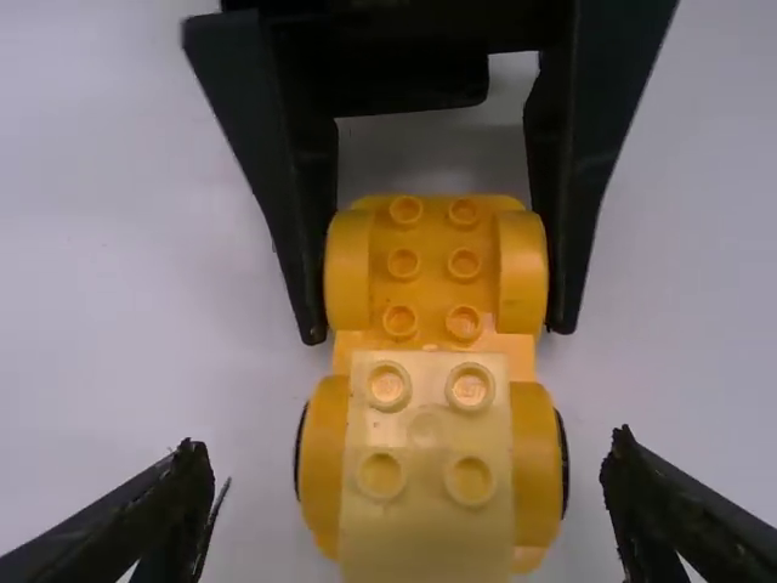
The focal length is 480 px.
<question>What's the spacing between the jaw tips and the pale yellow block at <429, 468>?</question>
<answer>From the fingertips, the distance to the pale yellow block at <429, 468> comes to 0.6 cm.</answer>
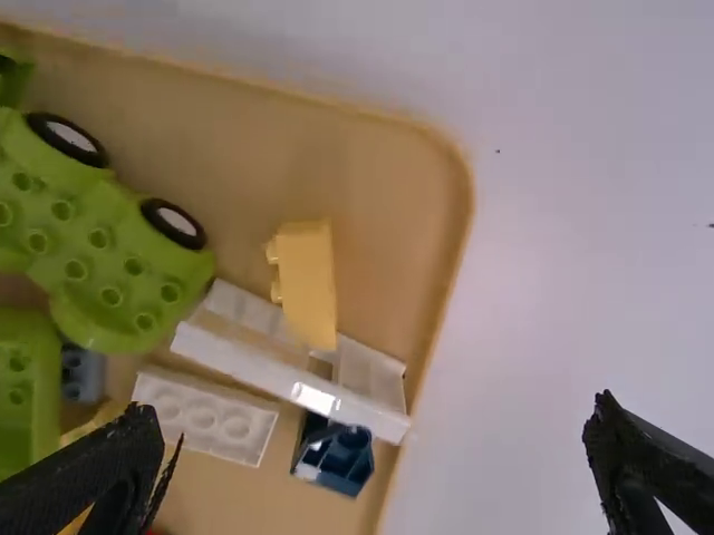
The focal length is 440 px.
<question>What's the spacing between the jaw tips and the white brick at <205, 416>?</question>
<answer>From the fingertips, the distance to the white brick at <205, 416> comes to 13.8 cm.</answer>
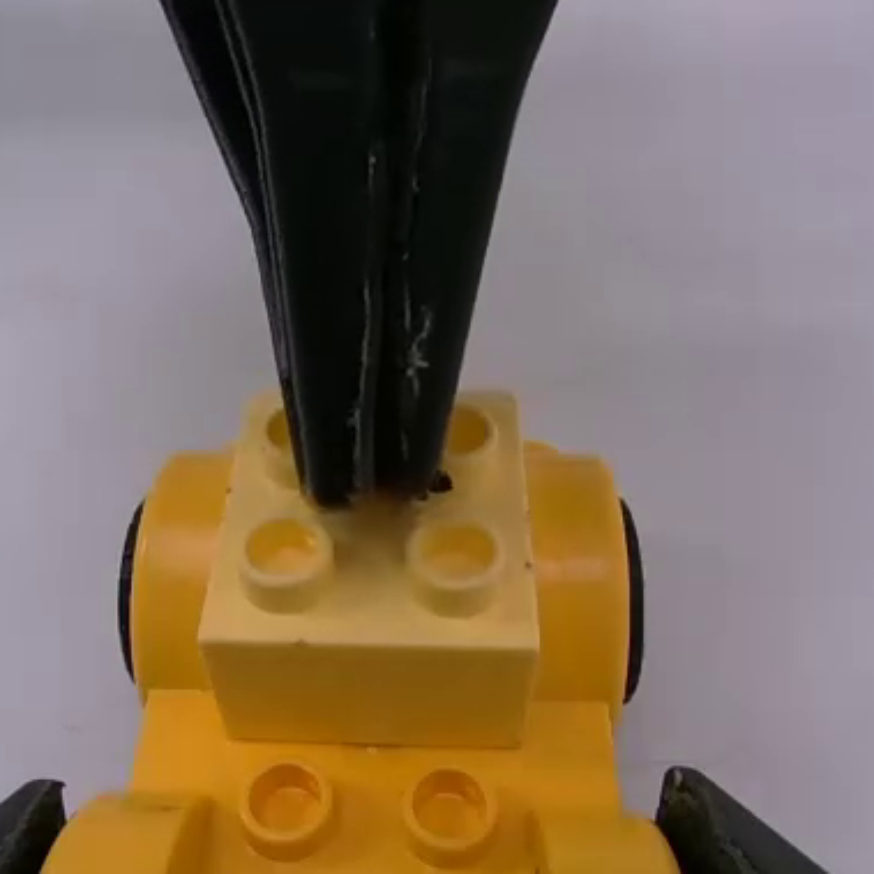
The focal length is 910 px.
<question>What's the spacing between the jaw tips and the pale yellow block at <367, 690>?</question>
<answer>From the fingertips, the distance to the pale yellow block at <367, 690> comes to 1.7 cm.</answer>
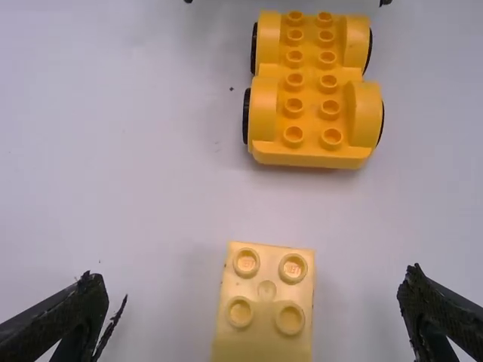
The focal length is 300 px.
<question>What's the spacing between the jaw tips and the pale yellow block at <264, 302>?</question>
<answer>From the fingertips, the distance to the pale yellow block at <264, 302> comes to 0.9 cm.</answer>
